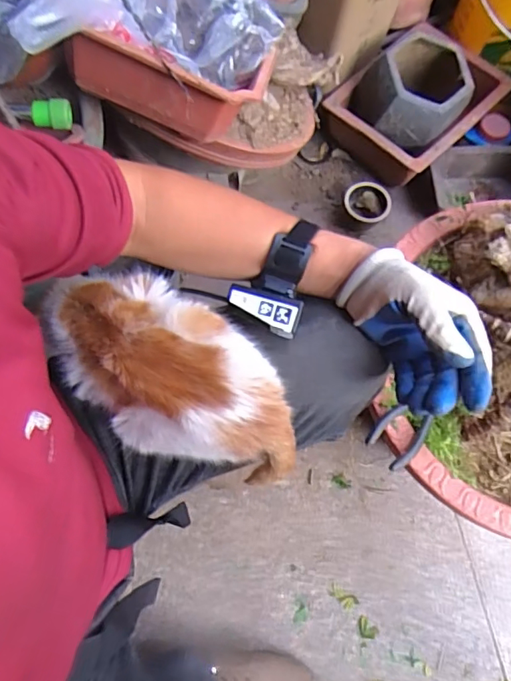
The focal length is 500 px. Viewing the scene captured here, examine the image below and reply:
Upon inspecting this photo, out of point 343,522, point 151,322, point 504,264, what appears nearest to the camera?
point 151,322

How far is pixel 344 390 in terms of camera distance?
469mm

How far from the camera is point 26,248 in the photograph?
0.966 feet

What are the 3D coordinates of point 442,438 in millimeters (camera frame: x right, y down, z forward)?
(215, 111, 593)

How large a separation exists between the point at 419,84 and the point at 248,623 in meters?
1.024

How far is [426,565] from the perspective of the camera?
80.3 cm

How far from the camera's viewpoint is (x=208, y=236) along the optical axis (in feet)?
1.427

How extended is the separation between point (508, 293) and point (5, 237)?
55.6 cm

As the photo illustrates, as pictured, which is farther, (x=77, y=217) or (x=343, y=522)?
(x=343, y=522)

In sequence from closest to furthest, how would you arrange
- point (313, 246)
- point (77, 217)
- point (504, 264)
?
1. point (77, 217)
2. point (313, 246)
3. point (504, 264)

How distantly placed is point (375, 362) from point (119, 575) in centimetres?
31.7

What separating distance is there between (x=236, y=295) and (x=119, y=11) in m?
0.412

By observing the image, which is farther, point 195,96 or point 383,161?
point 383,161

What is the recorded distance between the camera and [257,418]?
0.373m

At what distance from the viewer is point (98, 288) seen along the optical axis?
1.427ft

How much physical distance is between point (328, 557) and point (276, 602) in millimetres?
102

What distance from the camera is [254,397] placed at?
372 millimetres

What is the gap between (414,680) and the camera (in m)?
0.755

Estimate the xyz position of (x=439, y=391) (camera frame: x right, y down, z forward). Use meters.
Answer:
(0.146, 0.040, 0.406)

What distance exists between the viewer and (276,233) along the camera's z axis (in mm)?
444

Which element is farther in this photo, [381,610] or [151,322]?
[381,610]

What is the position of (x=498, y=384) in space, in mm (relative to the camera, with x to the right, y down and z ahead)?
(287, 51, 609)

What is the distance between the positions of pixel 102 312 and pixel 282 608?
1.929ft
